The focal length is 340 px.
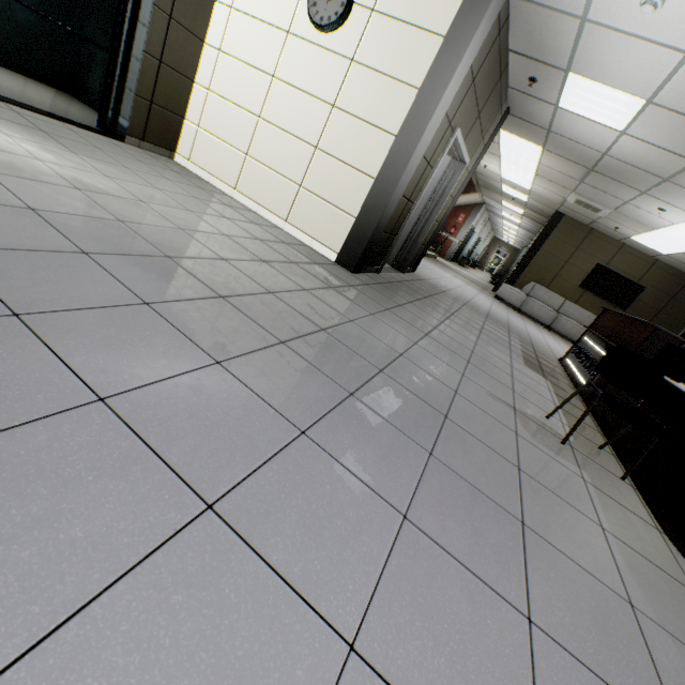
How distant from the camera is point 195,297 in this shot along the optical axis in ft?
6.40

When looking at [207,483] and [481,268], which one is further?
[481,268]

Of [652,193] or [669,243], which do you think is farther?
[669,243]

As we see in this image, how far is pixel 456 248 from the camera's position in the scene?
18.7m

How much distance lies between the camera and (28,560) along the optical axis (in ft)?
2.27

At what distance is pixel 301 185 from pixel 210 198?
118 centimetres

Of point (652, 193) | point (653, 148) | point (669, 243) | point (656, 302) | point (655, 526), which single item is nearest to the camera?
point (655, 526)

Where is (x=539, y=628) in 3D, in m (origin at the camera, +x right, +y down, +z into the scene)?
(0.65, 0.95, 1.14)

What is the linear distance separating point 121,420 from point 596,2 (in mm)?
4977

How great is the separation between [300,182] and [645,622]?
4903mm

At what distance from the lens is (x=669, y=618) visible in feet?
4.94

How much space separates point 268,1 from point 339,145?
80.4 inches

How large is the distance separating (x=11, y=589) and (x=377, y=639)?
80 cm

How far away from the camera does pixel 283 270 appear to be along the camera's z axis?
3168 millimetres

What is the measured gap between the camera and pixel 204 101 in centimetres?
496

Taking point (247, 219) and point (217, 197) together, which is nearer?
point (247, 219)

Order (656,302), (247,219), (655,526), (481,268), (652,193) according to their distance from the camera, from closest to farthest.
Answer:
1. (655,526)
2. (247,219)
3. (652,193)
4. (656,302)
5. (481,268)

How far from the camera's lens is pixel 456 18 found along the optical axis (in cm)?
349

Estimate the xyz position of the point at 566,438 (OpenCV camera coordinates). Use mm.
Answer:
(1777, 759, 2715)

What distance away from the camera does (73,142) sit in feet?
11.4

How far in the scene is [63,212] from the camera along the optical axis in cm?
207

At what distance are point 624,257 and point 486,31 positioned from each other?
10.1m

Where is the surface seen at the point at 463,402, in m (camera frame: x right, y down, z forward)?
(0.89, 0.44, 2.50)
